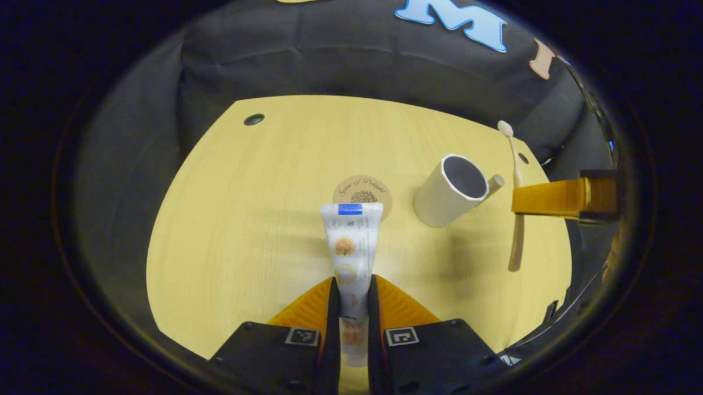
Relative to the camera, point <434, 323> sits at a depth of six centimetres.
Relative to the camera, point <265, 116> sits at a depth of forty centimetres.
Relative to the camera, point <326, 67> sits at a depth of forty-four centimetres.
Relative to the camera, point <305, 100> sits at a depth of forty-five centimetres.
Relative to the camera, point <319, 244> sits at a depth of twenty-four centimetres.
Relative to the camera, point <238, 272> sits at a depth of twenty centimetres.
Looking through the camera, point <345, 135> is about thirty-six centimetres away.
